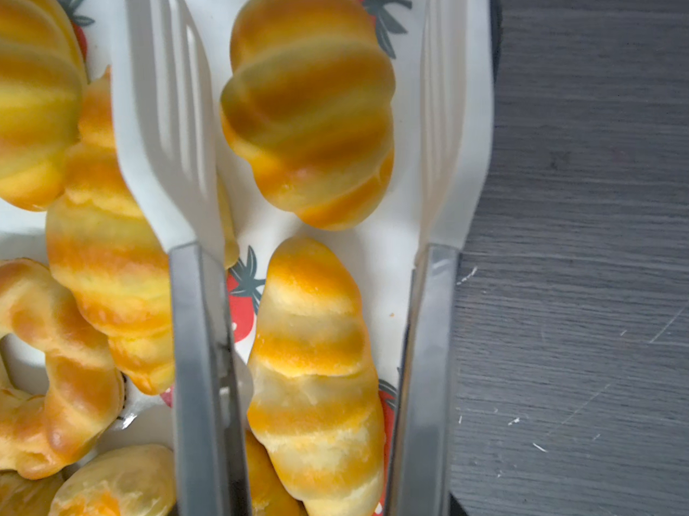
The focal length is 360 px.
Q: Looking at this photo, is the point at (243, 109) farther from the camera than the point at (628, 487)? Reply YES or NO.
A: NO
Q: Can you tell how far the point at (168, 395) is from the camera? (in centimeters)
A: 18.5 centimeters
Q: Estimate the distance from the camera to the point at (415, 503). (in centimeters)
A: 6.2 centimeters
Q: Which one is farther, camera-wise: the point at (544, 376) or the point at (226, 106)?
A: the point at (544, 376)
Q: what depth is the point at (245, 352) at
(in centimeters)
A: 18.2 centimeters
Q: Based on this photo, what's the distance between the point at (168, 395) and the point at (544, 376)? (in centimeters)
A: 19.0 centimeters
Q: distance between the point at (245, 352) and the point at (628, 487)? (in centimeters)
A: 19.8 centimeters
